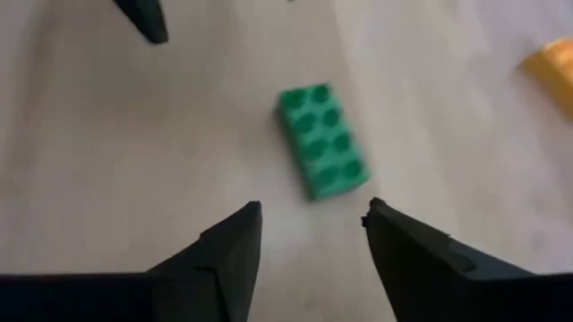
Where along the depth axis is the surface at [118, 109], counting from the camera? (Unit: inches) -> Around 6.4 inches.
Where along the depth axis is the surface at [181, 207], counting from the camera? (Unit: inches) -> Around 5.9 inches.
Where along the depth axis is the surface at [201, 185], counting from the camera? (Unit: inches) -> Around 6.1 inches.
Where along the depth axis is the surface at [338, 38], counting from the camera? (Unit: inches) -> Around 8.4 inches.
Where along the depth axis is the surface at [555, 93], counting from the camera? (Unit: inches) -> Around 9.0 inches.
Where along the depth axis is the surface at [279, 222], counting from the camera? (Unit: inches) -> Around 6.2 inches.
